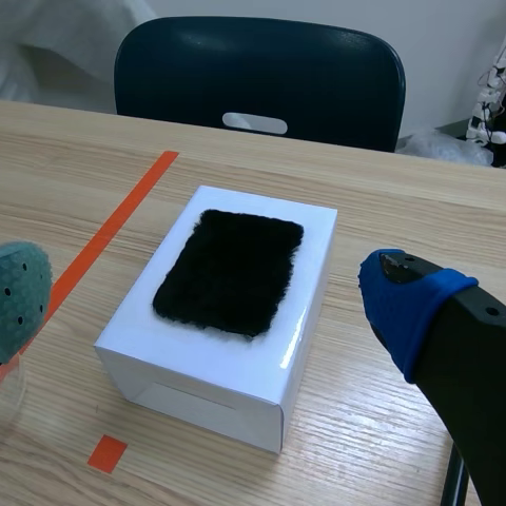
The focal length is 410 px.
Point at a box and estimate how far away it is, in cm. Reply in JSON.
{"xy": [230, 385], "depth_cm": 21.3}
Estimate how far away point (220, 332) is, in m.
0.234
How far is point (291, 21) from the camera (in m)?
0.579
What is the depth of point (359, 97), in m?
0.542
